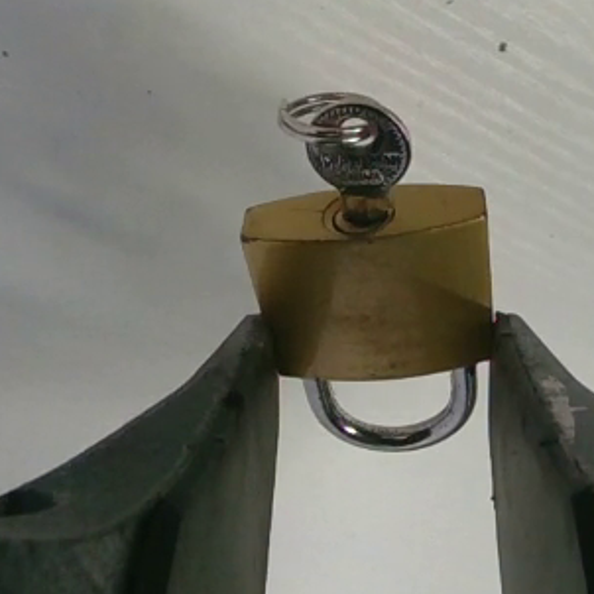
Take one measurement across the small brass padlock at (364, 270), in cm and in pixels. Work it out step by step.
Real span ≈ 3.6 cm
Opposite edges: (252, 276), (488, 264)
Span in the image = √((488 − 252)² + (276 − 264)²) = 236 px
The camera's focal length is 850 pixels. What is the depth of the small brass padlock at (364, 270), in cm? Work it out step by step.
Distance = focal length × real span / span in the image = 850 × 3.6 / 236 = 13.0 cm
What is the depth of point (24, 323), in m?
0.210
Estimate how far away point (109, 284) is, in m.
0.208
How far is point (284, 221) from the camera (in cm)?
12.7
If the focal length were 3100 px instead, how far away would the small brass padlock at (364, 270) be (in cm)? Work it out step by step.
Distance = focal length × real span / span in the image = 3100 × 3.6 / 236 = 47.3 cm
